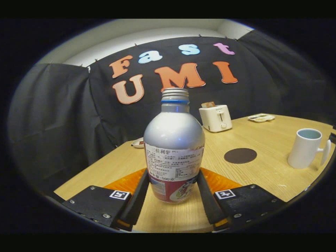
In this picture, how far from the camera is the white paper label at pixel (x=173, y=164)? Use a full sentence. Answer: From the look of it, the white paper label at pixel (x=173, y=164) is 9.9 cm from the camera.
Give me the range from the camera to point (x=109, y=147). Use a full sentence. Answer: The camera is separated from point (x=109, y=147) by 98.9 cm.
How far off is point (x=104, y=59) from whoever took this picture? Use a full sentence. Answer: Point (x=104, y=59) lies at roughly 88.6 cm from the camera.
